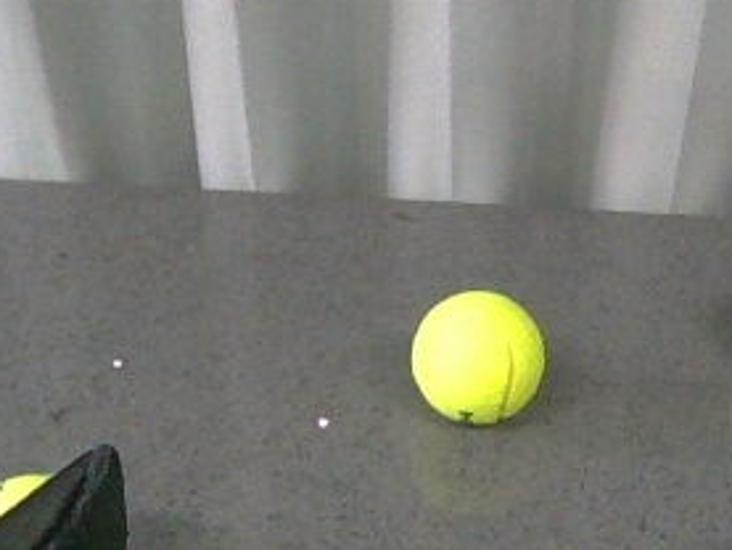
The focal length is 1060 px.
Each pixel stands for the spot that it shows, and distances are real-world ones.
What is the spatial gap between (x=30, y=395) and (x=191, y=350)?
3.45 inches

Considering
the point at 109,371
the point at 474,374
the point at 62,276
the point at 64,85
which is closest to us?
the point at 474,374

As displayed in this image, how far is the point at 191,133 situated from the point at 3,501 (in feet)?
1.303

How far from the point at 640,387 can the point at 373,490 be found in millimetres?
168

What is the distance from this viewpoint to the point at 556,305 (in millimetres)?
643

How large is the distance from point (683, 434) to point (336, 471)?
0.179 m

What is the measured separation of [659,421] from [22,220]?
442 millimetres

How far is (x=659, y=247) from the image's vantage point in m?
0.707

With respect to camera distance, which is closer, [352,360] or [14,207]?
[352,360]

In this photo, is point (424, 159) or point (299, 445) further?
point (424, 159)

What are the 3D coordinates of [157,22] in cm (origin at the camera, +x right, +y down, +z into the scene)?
(-13.8, -16.8, 71.4)

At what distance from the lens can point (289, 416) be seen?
0.549 m

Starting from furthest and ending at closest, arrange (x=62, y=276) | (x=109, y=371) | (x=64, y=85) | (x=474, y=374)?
(x=64, y=85), (x=62, y=276), (x=109, y=371), (x=474, y=374)

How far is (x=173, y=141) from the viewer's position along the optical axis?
76.5 centimetres

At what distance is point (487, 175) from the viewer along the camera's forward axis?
733mm

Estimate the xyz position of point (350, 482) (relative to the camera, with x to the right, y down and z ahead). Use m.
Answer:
(-0.007, 0.099, 0.505)

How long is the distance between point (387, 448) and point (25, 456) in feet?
0.574

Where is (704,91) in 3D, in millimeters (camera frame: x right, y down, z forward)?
(224, -122, 682)

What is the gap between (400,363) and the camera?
0.588 meters

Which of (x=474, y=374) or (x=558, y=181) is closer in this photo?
(x=474, y=374)

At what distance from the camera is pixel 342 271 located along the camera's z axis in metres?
0.678

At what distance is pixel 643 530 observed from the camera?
47.6 centimetres

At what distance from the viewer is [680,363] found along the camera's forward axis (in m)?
0.589
